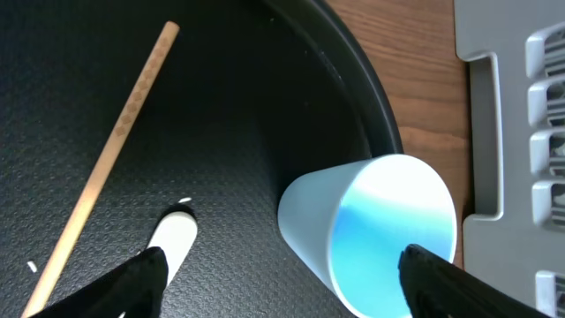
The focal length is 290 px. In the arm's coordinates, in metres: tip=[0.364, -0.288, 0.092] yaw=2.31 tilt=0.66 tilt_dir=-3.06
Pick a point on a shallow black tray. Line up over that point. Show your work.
Shallow black tray: pixel (266, 111)
Where the gripper would land: (217, 219)
Error right in the image ≈ 0.031 m
Error up in the image ≈ 0.071 m
Image right, in the arm's axes = (cos(yaw), sin(yaw)) = (cos(2.31), sin(2.31)) = (-0.674, 0.739)
Image up, in the arm's axes = (-sin(yaw), cos(yaw)) = (-0.739, -0.674)
Move = error right · image right + error up · image up = 0.031 · (-0.674, 0.739) + 0.071 · (-0.739, -0.674) = (-0.073, -0.025) m
New position = tip + move = (0.364, -0.288) + (-0.073, -0.025) = (0.291, -0.313) m
Distance to move = √((-0.073)² + (-0.025)²) = 0.077 m
Lined up before moving (within 0.02 m)? 0.077 ≥ 0.02, so no
